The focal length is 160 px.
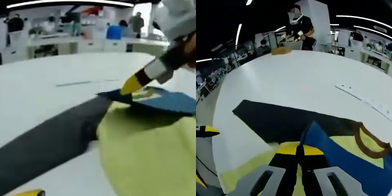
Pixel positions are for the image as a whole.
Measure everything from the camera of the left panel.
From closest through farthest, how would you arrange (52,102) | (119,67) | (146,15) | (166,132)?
(166,132) < (52,102) < (119,67) < (146,15)

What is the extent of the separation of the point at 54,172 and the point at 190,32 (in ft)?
0.939

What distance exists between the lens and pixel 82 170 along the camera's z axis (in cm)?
21.8

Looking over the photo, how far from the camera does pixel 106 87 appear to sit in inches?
20.15

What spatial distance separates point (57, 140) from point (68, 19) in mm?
6512

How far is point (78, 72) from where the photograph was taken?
67.0 centimetres

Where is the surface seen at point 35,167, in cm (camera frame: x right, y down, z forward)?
(-10.2, 10.1, 22.0)

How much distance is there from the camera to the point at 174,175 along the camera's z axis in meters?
0.197

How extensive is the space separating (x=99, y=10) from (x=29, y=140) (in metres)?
6.844

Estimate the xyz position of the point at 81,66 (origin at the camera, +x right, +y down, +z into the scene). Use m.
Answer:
(-0.082, -0.150, 0.763)

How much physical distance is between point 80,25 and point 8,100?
6034 mm

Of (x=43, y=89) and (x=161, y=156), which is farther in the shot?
(x=43, y=89)

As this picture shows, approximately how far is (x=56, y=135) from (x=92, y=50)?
2294mm

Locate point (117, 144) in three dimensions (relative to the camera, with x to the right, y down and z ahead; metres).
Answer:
(0.033, 0.079, 0.265)

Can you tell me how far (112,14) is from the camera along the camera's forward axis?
6060mm

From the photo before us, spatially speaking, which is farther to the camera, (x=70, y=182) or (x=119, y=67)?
(x=119, y=67)

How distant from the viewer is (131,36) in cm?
386.4

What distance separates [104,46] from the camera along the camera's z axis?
2.478 metres

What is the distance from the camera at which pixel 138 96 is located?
1.451 feet

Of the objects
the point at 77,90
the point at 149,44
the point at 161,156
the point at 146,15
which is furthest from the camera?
the point at 146,15

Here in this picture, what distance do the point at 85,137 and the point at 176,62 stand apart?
0.198 metres

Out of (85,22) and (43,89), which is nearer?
(43,89)

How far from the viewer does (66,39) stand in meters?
2.549
